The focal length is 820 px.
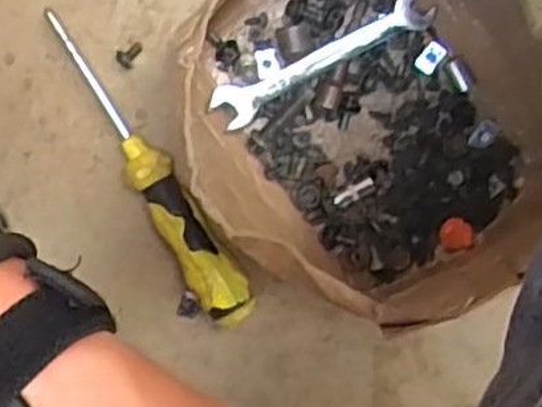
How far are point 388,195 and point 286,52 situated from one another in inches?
3.97

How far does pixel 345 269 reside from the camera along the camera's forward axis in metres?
0.489

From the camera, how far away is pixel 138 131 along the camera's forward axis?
18.83 inches

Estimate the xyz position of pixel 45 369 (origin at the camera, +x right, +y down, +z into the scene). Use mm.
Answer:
(-65, 47, 233)

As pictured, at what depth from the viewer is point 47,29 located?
47.1 centimetres

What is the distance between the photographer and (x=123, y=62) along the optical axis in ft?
1.532

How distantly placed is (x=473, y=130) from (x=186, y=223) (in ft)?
0.566

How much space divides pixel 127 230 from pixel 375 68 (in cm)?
17.3

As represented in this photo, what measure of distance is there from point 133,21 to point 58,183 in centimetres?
10.5

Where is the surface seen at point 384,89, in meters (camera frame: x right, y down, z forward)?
(0.066, -0.066, 0.471)

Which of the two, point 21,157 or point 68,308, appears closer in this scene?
point 68,308

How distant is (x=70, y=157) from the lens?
1.578 ft

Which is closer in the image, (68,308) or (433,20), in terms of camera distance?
(68,308)

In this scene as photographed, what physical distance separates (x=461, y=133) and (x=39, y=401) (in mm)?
308

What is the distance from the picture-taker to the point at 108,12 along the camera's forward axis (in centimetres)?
46.8

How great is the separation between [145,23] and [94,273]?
152 millimetres

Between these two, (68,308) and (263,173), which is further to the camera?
(263,173)

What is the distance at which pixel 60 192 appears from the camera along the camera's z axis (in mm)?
485

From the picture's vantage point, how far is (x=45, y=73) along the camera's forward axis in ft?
1.558

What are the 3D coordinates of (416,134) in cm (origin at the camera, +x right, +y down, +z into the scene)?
(8.4, -4.0, 47.4)

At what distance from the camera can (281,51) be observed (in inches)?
18.12
